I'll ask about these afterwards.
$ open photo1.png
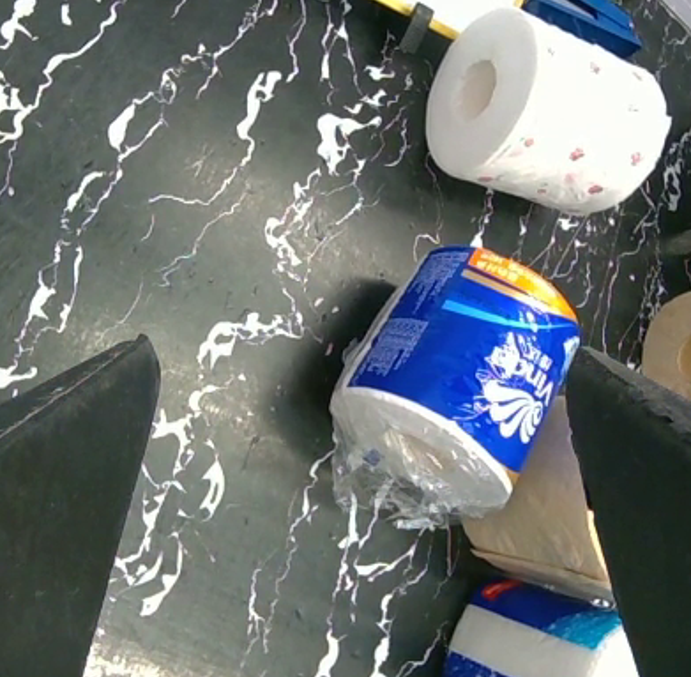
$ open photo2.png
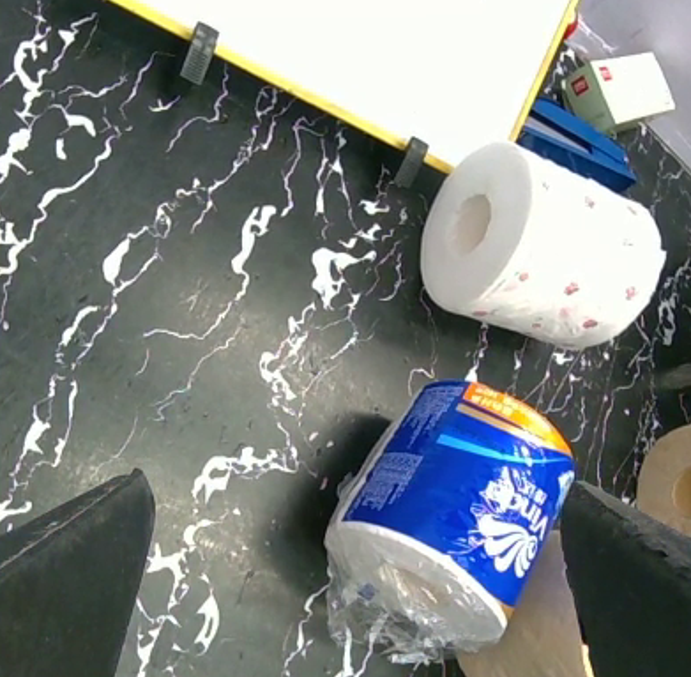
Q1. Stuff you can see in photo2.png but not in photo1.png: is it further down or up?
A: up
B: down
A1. A: up

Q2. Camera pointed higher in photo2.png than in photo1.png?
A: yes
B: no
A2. A: yes

